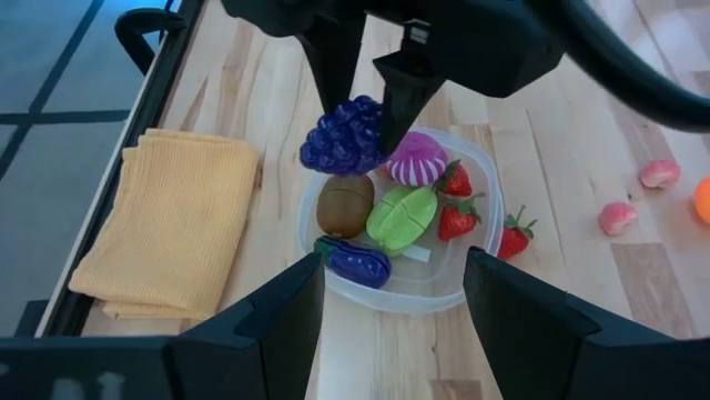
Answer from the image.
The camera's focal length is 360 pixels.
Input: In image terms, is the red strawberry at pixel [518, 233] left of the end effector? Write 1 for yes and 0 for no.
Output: 0
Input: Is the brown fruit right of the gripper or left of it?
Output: Left.
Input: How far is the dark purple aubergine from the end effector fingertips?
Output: ~0.194 m.
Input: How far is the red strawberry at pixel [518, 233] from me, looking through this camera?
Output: ~0.308 m.
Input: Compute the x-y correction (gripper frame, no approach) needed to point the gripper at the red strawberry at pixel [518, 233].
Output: Right: 0.127 m, down: 0.074 m.
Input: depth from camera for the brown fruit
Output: ~0.315 m.
